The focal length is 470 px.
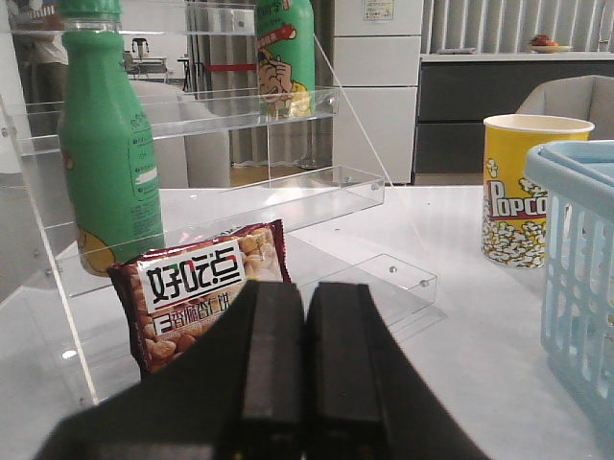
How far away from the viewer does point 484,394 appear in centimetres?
38.4

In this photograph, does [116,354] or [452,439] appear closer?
[452,439]

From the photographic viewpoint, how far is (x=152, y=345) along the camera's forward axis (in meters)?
0.333

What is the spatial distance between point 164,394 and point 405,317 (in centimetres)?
45.1

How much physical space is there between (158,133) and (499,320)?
1.259ft

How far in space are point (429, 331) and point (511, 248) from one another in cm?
19.4

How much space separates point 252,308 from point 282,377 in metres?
0.023

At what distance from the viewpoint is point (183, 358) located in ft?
0.258

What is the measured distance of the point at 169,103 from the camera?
1.436 ft

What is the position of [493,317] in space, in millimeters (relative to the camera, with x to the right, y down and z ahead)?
(193, 113, 491)

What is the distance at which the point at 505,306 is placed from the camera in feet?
1.677

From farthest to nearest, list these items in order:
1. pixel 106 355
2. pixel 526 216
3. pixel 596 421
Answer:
pixel 526 216 → pixel 106 355 → pixel 596 421

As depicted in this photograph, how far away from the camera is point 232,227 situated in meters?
0.406

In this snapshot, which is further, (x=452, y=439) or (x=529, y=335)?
(x=529, y=335)

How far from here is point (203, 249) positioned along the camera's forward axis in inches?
14.12

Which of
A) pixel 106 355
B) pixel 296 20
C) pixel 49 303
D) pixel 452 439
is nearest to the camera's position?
pixel 452 439

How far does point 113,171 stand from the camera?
342 millimetres

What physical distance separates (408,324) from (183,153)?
4.232 ft

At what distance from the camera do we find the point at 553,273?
39.2 centimetres

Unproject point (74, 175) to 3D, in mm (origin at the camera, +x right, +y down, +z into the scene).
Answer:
(-169, -24, 344)

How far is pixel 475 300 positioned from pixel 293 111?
0.956ft

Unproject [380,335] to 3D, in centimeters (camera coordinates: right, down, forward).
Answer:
(1.4, 2.5, 9.2)

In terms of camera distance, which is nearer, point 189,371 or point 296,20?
point 189,371
